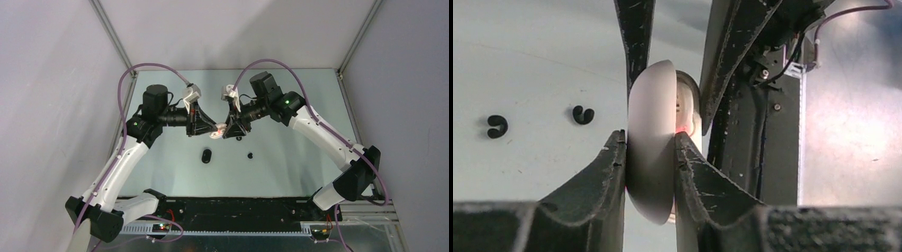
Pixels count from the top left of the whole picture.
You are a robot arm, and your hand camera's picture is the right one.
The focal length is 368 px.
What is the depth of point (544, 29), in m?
0.503
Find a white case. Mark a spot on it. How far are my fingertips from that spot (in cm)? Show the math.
Where the fingertips would meet: at (653, 141), depth ≈ 14.9 cm
White case: at (648, 102), depth ≈ 14.1 cm
Ahead = object depth - fingertip depth = 14.1 - 14.9 = -0.8 cm
Right of the fingertips ≈ -0.2 cm
Down from the fingertips ≈ -1.6 cm
Total distance = √(ahead² + right² + down²) = √((-0.8)² + (-0.2)² + (-1.6)²) = 1.8 cm
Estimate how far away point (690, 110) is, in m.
0.161
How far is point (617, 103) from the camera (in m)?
0.488
